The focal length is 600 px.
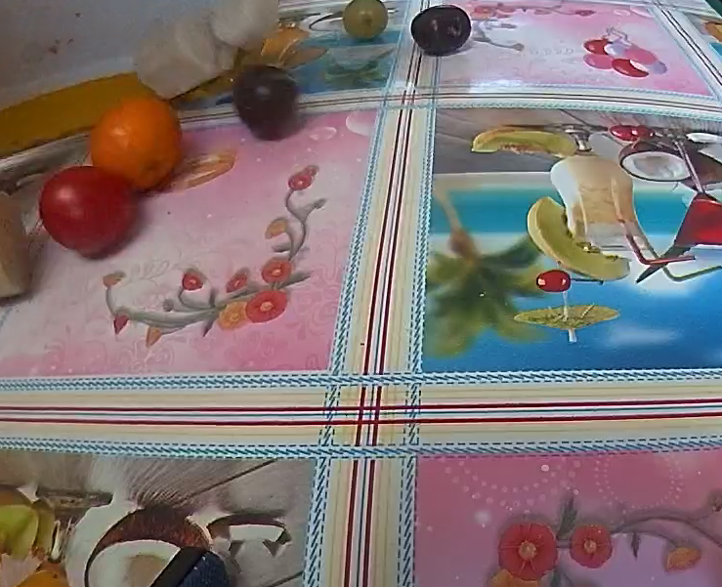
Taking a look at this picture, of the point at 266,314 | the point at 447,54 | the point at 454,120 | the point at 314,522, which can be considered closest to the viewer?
the point at 314,522

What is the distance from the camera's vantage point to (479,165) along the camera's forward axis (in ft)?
0.66

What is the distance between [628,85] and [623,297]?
0.14 meters

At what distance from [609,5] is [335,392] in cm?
30.4

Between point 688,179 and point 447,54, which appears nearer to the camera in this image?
point 688,179

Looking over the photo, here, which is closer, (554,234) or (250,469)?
(250,469)

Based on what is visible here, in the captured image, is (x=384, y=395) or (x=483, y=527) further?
(x=384, y=395)

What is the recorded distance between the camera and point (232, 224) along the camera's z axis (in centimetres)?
19.5

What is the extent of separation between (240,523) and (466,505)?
49mm

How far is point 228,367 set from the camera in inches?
6.02

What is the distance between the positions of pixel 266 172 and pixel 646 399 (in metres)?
0.15

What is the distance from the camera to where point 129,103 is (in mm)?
204

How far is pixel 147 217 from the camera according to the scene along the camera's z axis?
207 mm

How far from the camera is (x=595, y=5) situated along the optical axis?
0.32 meters

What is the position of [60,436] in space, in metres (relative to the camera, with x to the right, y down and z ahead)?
(-0.084, 0.035, 0.146)

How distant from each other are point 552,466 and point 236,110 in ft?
0.59

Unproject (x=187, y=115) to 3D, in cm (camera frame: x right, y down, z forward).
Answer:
(-8.1, -8.2, 25.9)

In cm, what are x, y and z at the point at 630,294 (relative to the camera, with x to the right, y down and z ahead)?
(7.2, -0.1, 15.0)

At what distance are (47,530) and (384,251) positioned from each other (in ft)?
0.39

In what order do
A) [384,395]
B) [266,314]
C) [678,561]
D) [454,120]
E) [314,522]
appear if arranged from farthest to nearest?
[454,120] > [266,314] > [384,395] > [314,522] > [678,561]

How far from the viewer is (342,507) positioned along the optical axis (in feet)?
0.40

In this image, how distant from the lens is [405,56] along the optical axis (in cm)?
27.4

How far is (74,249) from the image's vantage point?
0.19 m
